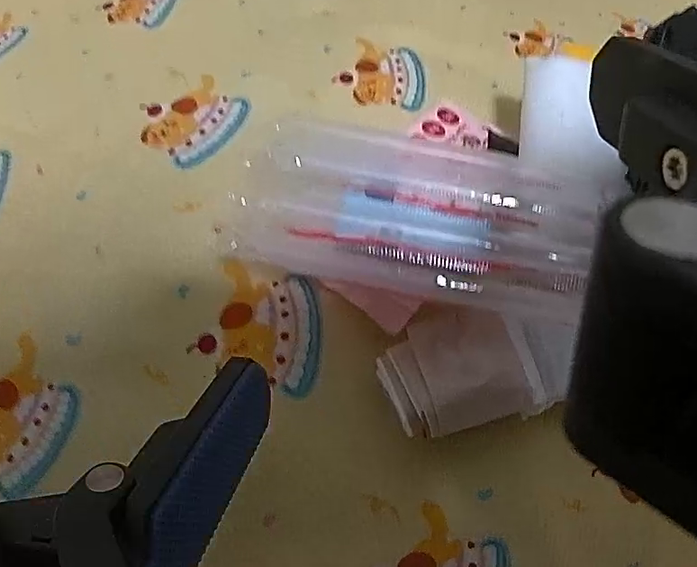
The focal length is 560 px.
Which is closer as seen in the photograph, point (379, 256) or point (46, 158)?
point (379, 256)

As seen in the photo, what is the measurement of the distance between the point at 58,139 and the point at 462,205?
0.141 meters

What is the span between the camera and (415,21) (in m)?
0.229

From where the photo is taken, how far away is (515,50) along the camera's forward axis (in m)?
0.229

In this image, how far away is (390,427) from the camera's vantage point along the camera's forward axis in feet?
0.470

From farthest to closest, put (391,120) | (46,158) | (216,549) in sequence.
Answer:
(391,120)
(46,158)
(216,549)

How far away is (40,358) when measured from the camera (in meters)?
0.138

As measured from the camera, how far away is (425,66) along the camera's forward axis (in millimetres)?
214

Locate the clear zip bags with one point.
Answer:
(409, 224)

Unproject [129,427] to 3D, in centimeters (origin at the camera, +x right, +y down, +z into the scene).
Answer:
(-5.8, 3.8, 13.4)

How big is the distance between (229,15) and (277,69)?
0.042m

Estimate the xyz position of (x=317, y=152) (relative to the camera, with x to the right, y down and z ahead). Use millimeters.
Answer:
(-9, -34, 145)

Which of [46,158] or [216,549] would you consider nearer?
[216,549]

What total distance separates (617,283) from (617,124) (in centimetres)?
6.2

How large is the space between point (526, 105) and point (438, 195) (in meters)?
0.052

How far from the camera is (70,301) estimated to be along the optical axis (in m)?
0.147

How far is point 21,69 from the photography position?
0.608 ft

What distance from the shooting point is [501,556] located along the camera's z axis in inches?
5.04
